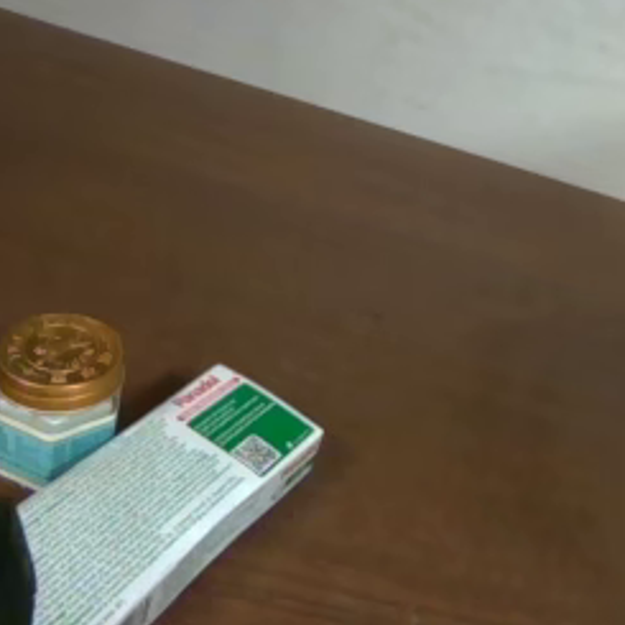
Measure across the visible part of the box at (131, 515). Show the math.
Actual size ≈ 5.0 cm
Edge pixels: (82, 465), (192, 578)
Size in pixels = √((192 − 82)² + (578 − 465)²) = 158 px
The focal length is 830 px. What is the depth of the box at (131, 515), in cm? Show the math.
Distance = focal length × actual size / size in pixels = 830 × 5.0 / 158 = 26.3 cm
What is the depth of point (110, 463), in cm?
26.4
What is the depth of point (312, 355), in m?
0.38
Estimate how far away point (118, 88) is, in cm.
56.5
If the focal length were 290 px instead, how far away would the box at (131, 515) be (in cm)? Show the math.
Distance = focal length × actual size / size in pixels = 290 × 5.0 / 158 = 9.2 cm
